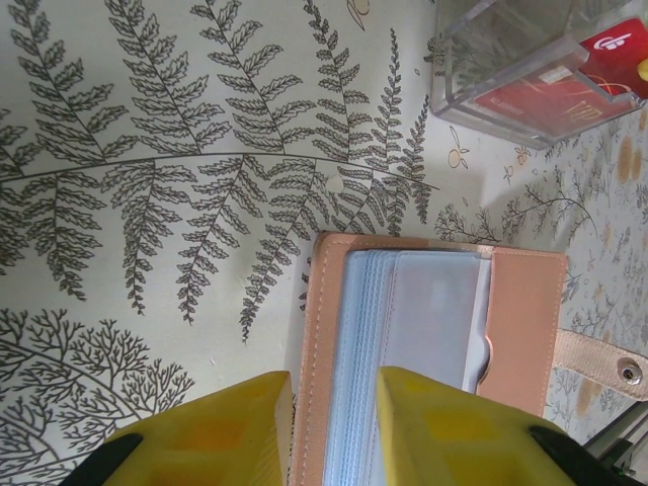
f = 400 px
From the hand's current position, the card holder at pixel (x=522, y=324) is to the right.
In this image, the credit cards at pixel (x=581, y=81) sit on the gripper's right.
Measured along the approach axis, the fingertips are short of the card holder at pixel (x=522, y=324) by 87mm.
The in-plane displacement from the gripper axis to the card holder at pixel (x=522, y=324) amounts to 94mm to the right and 48mm down.
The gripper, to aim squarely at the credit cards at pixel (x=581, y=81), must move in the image up.
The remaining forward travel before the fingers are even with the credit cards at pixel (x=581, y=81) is 92mm.
